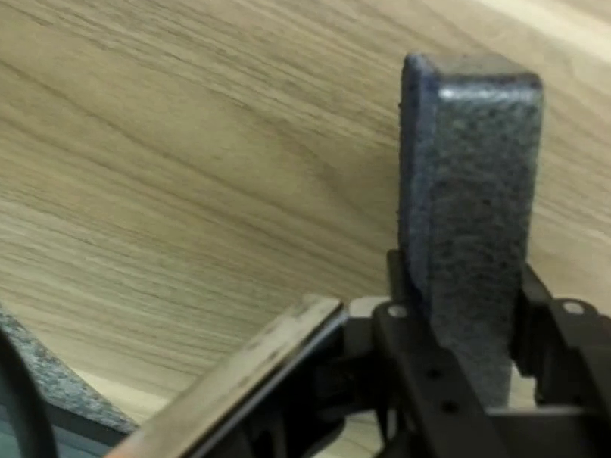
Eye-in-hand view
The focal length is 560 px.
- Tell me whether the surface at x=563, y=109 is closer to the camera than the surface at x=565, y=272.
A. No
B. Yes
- B.
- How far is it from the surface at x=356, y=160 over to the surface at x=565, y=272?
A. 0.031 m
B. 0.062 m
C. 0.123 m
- C.
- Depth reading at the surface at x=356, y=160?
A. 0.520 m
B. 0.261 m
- B.
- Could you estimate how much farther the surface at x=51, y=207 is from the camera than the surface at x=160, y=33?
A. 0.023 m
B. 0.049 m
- B.
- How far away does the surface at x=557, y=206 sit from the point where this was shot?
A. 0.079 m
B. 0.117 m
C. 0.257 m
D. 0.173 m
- C.
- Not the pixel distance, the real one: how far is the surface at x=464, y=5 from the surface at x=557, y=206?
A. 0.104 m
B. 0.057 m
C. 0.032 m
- A.
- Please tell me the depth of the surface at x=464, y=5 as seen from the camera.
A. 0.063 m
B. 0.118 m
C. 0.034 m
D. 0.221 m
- D.
